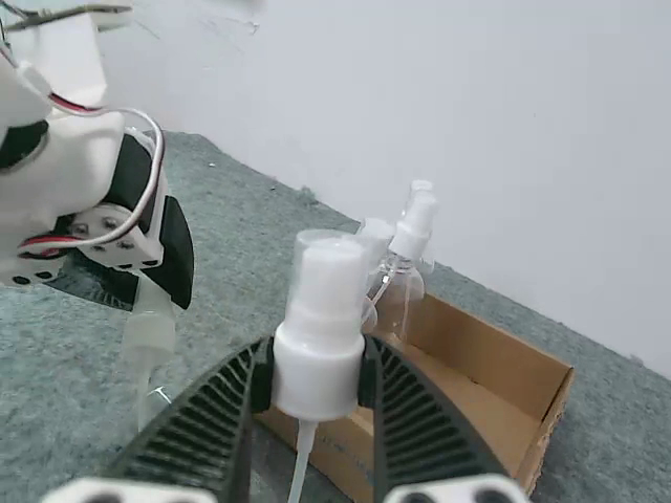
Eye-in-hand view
[request] Is it the spot at pixel (296, 147) or the spot at pixel (164, 73) that's farther from the camera?
[reply] spot at pixel (164, 73)
[request] Please verify whether the lens is less than 49 cm from the spot at pixel (122, 71). Return a boolean.
[reply] False
[request] How far into the scene is the spot at pixel (617, 64), counting from the camera? Use centimetres.
[reply] 46.7
[request] does the spot at pixel (392, 327) exceed 64 cm in distance from the camera
Return a boolean.
[reply] False
[request] Of the spot at pixel (428, 319) and the spot at pixel (240, 79), which one is farther from the camera?
[reply] spot at pixel (240, 79)
[request] distance the spot at pixel (164, 73) and the spot at pixel (296, 147)
Use centimetres.
[reply] 34.8
